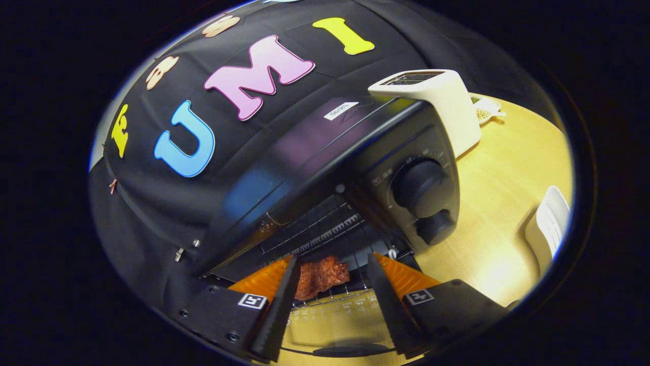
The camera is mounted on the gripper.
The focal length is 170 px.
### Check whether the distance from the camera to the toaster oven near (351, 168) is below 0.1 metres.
Yes.

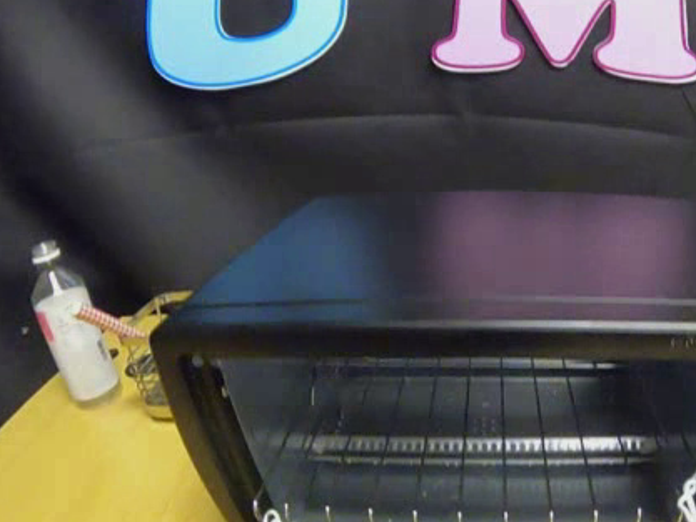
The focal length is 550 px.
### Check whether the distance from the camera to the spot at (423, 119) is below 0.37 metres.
No.

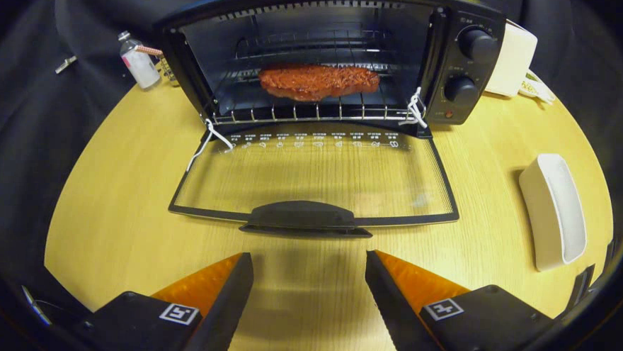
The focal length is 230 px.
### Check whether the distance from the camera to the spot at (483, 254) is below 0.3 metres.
Yes.

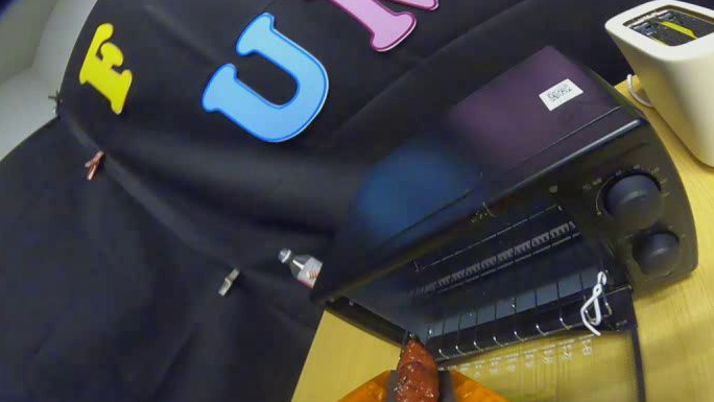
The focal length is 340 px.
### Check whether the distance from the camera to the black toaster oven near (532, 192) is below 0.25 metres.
Yes.

